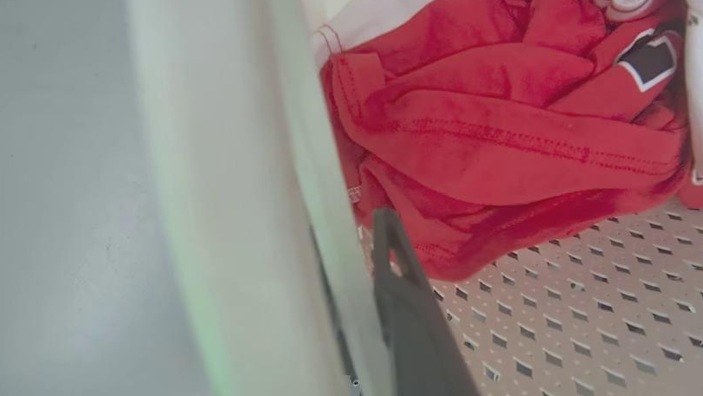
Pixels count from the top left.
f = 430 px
Query: Does the spot at (604, 59) sit beyond the 300 mm mark from the camera? Yes or no?
Result: No
Query: Work out how far the spot at (4, 106) is from the camera's viewpoint. In mm, please. Digits only.
Result: 407
Query: Next, the distance between the spot at (682, 52) and the spot at (4, 106). In mm, please. Digits only.
Result: 531
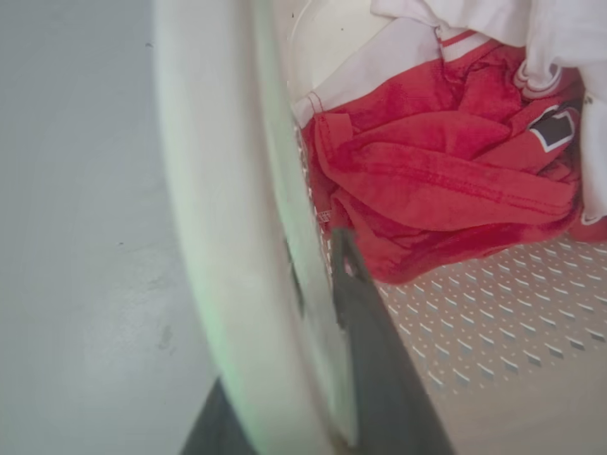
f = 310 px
Query: Does the spot at (464, 45) sit beyond the 300 mm mark from the camera? Yes or no?
Result: No
Query: Work out how far the spot at (48, 170) is from the camera's viewpoint. In mm, please. Digits only.
Result: 216
Query: Next, the distance between the spot at (398, 235) and the spot at (341, 148). In mm, please. Digits only.
Result: 68
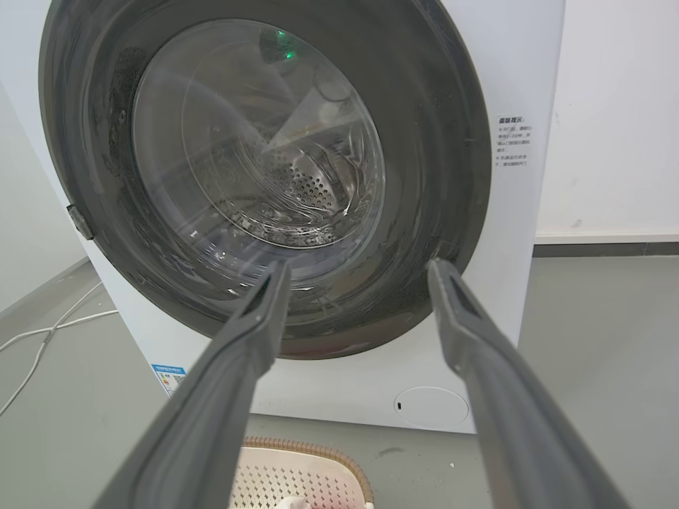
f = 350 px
Query: Does the spot at (648, 339) sit beyond the 2000 mm mark from the camera? Yes or no?
Result: No
Query: Work out how far the spot at (411, 314) is from the camera's viewpoint. In mm, please. Digits only.
Result: 405
Query: Next, the distance between the spot at (648, 339) and the spot at (105, 113). In mm, please. Digits only.
Result: 1004
